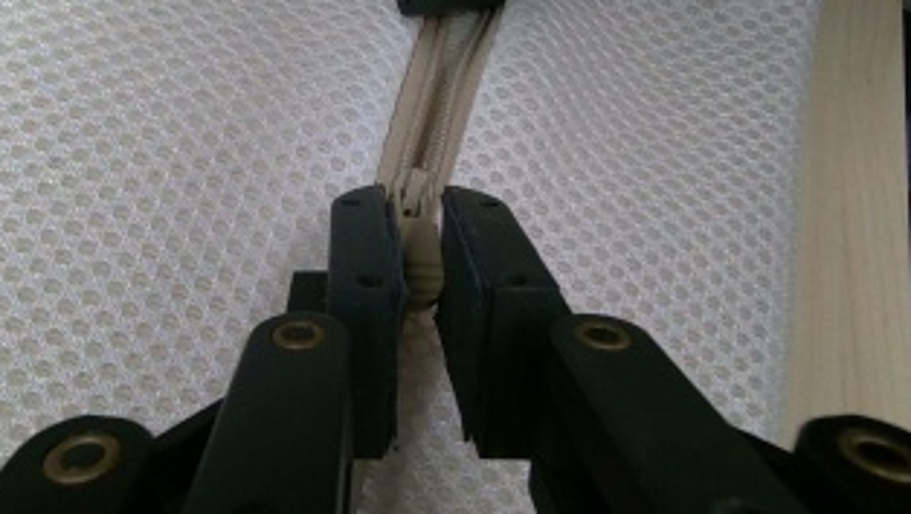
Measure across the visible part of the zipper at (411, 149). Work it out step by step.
Real size ≈ 1.3 cm
Edge pixels: (386, 144), (454, 159)
Size in the image = √((454 - 386)² + (159 - 144)²) = 70 px
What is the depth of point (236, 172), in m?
0.124
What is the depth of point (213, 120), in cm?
12.6
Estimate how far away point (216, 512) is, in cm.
4.8
